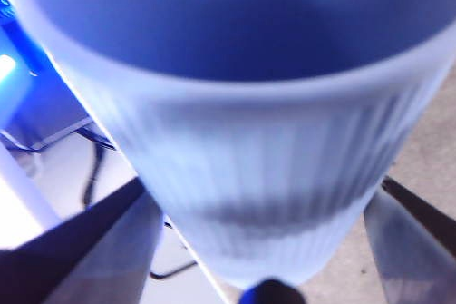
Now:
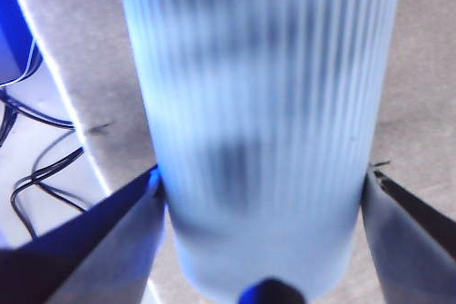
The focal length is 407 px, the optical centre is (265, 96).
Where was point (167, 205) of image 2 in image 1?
on the gripper
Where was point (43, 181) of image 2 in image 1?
hidden
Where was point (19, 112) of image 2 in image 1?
[106, 147]
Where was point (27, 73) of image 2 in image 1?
hidden
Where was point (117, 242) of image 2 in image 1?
on the gripper
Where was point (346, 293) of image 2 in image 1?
hidden
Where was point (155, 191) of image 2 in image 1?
on the gripper
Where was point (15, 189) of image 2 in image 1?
hidden
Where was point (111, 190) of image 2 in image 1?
[92, 111]
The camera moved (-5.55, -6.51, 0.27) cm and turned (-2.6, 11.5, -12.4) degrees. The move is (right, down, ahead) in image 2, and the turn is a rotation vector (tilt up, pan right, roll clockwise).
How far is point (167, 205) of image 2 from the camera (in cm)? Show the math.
Match in image 1: it moves with the camera, so can't triangulate
Depth by eye ≈ 12.1 cm
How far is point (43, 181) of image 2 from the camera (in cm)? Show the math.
Match in image 1: hidden, so can't triangulate
Depth by eye ≈ 102.6 cm
